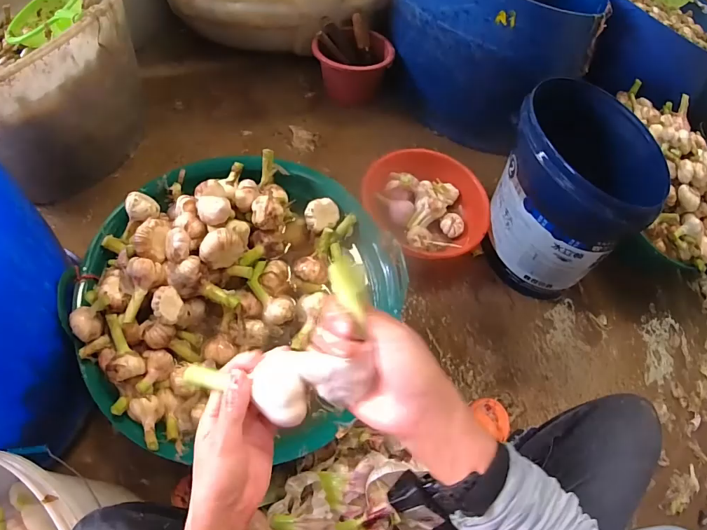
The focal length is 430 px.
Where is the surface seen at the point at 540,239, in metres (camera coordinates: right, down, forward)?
(0.349, -0.049, 0.746)

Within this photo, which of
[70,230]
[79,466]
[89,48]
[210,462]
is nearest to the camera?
[210,462]

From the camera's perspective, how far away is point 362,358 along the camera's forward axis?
0.287m

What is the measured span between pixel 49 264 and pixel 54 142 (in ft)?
1.358

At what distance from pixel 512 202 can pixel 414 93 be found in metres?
0.482

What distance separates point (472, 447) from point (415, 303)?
586 mm

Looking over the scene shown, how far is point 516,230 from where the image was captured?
0.788 m

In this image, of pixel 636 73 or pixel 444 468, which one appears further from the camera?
pixel 636 73

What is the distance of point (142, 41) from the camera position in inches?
54.31

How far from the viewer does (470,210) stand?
0.935 m

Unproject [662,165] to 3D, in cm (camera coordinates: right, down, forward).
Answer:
(60.0, -18.8, 64.6)

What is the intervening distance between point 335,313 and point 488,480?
16.9cm

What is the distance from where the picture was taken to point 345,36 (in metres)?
1.035

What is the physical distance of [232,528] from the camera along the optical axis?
26.9 cm

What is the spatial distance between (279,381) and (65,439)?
0.593 metres

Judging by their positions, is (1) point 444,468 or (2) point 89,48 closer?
(1) point 444,468

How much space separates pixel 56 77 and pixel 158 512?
2.659 feet

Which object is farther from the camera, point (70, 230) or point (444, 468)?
point (70, 230)

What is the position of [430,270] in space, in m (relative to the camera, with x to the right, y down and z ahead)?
(0.169, 0.011, 0.928)

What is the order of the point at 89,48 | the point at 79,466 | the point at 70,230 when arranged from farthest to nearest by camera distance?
1. the point at 70,230
2. the point at 89,48
3. the point at 79,466

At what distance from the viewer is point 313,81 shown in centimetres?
117.6

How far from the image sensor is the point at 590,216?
63.5cm

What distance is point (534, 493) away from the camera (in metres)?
0.275
